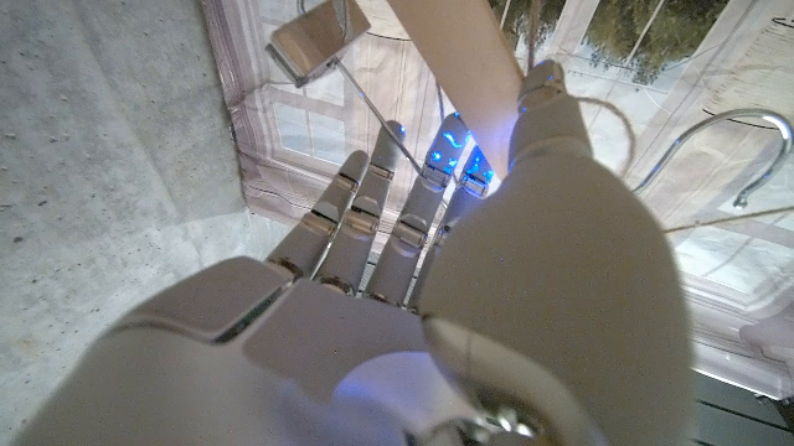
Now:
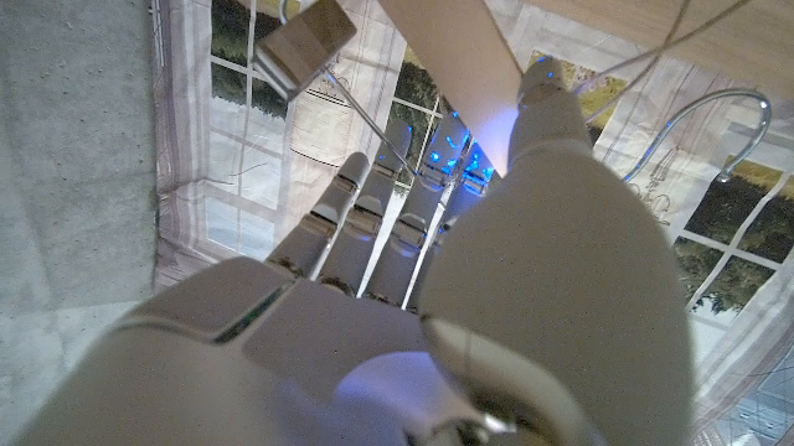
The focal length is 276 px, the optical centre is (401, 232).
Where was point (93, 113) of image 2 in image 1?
[152, 23]
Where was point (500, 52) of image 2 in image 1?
moved
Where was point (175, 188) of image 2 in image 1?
[243, 99]
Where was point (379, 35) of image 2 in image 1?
out of view
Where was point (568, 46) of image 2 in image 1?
out of view
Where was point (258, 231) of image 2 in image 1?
[329, 132]
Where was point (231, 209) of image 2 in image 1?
[299, 113]
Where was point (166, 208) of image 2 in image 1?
[240, 121]
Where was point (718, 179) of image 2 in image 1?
out of view
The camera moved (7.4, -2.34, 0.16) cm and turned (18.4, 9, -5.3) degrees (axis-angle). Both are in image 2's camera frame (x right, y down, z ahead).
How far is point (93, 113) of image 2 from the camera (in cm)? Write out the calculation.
Match in image 1: (152, 23)
Lens distortion: small, but non-square pixels can throw off triangulation
Depth by eye ≈ 52.5 cm
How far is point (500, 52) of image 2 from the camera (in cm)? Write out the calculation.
Match in image 1: it moved, so can't triangulate
Depth by eye ≈ 10.7 cm
